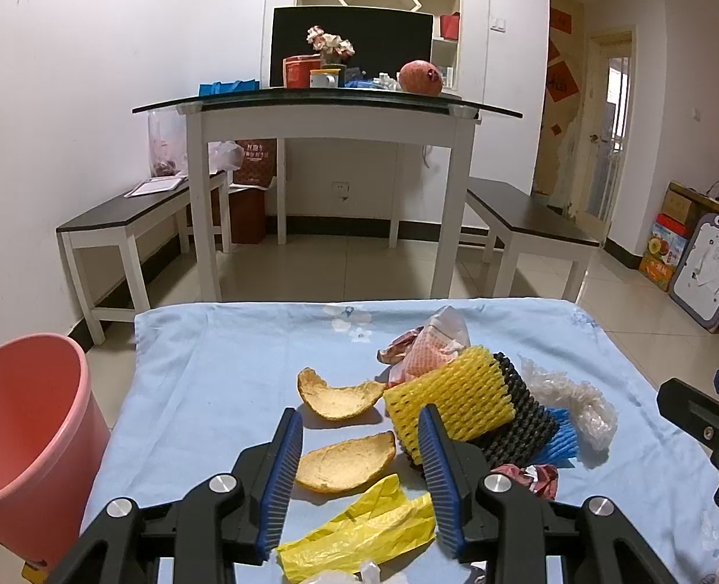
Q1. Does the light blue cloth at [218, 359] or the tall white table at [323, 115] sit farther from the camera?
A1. The tall white table

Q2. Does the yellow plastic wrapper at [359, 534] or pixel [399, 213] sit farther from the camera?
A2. Pixel [399, 213]

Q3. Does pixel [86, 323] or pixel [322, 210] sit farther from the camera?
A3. Pixel [322, 210]

